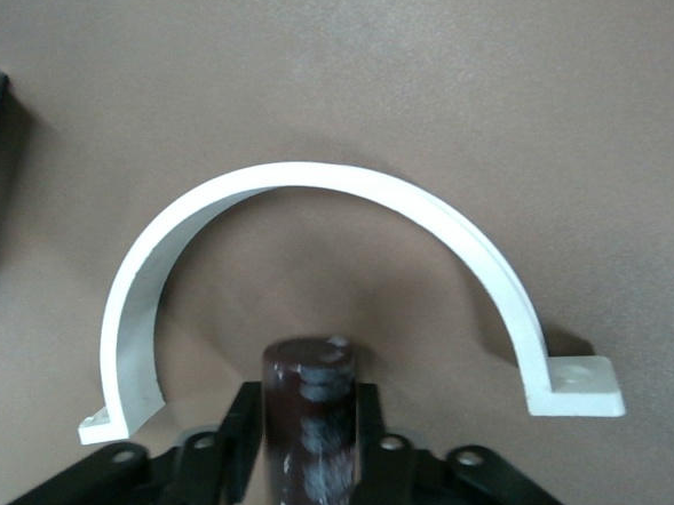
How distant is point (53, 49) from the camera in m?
0.17

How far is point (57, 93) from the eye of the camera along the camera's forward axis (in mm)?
177

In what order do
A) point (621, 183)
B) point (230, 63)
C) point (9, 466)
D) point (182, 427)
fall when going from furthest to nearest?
point (9, 466), point (182, 427), point (230, 63), point (621, 183)

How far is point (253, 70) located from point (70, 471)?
0.13 meters

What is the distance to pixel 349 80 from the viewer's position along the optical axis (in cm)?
14.8

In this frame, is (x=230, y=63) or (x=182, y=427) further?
(x=182, y=427)

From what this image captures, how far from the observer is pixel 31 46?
176 mm

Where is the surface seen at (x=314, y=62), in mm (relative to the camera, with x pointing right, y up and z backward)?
(-8, 64, -150)

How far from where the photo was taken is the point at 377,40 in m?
0.14

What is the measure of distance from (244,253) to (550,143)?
0.11 metres

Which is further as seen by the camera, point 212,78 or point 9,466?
point 9,466

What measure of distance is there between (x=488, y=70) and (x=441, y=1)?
26mm

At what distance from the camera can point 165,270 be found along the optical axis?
0.17 meters

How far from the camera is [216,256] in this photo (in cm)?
17.4

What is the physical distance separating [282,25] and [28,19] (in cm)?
10.6

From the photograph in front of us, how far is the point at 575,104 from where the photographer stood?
134mm

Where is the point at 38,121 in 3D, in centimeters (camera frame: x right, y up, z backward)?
(-12.3, 5.4, -18.2)

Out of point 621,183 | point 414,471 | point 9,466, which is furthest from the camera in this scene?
point 9,466

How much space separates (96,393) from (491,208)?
0.19m

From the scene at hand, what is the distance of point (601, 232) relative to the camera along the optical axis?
5.46 inches

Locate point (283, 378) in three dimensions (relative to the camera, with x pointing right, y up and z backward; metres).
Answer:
(-0.016, -0.038, -0.133)

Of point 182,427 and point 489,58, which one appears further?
point 182,427

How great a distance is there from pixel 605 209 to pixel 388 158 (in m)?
0.07
